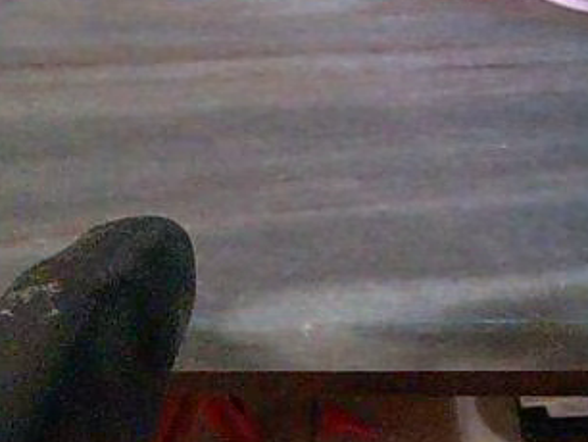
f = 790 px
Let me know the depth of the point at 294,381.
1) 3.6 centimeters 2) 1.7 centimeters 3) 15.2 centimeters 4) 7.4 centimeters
3
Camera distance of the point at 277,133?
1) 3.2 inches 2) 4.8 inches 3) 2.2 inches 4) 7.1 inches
4
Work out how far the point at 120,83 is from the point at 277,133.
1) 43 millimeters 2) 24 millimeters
1
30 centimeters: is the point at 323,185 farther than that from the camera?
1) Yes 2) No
2
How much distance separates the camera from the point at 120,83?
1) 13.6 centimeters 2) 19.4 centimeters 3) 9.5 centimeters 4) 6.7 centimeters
2
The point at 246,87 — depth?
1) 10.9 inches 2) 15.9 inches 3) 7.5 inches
3
